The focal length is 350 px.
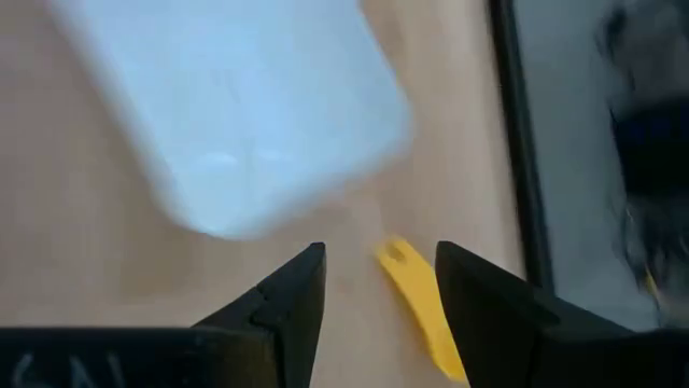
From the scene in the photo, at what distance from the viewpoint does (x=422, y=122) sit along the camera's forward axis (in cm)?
31.9

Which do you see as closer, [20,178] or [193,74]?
[20,178]

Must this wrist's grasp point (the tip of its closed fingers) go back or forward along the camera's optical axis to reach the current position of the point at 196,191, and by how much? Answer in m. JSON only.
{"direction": "forward", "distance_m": 0.121}

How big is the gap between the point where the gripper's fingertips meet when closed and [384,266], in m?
0.182

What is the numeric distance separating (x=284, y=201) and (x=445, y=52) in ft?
0.720

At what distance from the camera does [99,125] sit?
209 millimetres

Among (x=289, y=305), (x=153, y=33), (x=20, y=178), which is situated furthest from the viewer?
(x=153, y=33)

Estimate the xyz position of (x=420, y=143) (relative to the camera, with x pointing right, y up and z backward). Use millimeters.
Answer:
(67, 47, -316)

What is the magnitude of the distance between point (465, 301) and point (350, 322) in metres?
0.200

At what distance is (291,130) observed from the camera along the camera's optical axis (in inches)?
10.42

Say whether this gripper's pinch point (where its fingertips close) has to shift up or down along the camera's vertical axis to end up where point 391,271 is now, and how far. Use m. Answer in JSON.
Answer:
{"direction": "down", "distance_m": 0.043}

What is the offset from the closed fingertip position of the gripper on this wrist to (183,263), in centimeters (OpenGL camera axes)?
(-11.5, -2.5, -11.3)

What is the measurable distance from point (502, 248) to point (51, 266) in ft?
1.177

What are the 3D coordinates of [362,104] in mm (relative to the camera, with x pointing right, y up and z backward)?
(13, 77, -293)

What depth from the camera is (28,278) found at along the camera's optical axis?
18.8 centimetres

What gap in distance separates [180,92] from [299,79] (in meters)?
0.087

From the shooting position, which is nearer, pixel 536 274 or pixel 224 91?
pixel 224 91

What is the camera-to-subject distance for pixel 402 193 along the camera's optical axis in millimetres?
303

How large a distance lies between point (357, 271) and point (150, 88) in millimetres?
195

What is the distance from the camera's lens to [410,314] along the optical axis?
0.966ft

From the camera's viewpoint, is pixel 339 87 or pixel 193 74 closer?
pixel 193 74

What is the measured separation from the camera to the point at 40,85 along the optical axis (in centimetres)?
19.9

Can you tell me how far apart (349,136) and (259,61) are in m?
0.088

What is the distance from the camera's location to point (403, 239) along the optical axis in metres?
0.298

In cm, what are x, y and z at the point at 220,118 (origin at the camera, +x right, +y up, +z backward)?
(-8.8, 5.4, -24.2)

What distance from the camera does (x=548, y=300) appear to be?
67 millimetres

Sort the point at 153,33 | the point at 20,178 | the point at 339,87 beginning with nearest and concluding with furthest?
the point at 20,178
the point at 153,33
the point at 339,87
